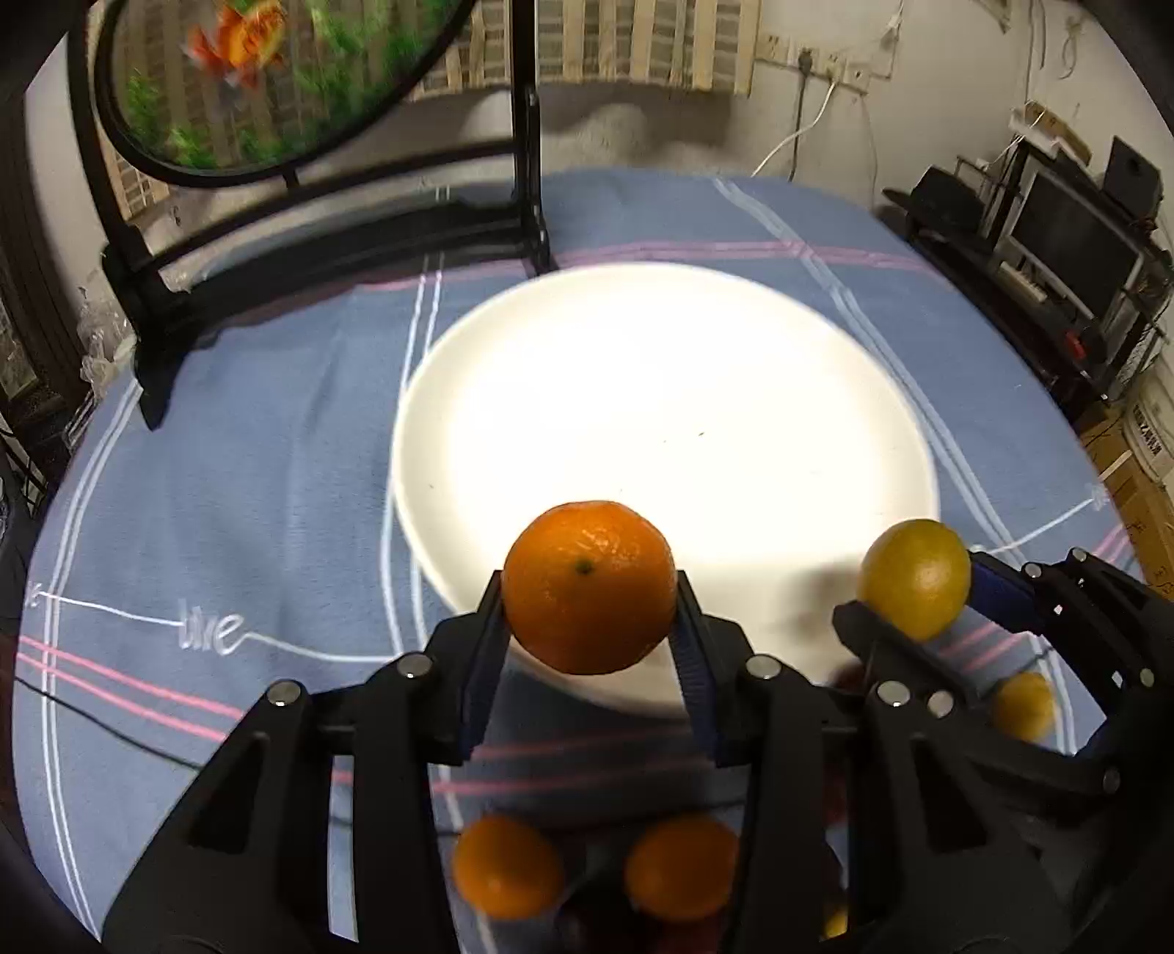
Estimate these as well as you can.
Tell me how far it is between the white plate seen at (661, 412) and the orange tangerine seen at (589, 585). Roughly 14.9 centimetres
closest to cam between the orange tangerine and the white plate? The orange tangerine
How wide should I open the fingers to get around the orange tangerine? Roughly 4.2 centimetres
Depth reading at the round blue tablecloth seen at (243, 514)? Roughly 18.8 centimetres
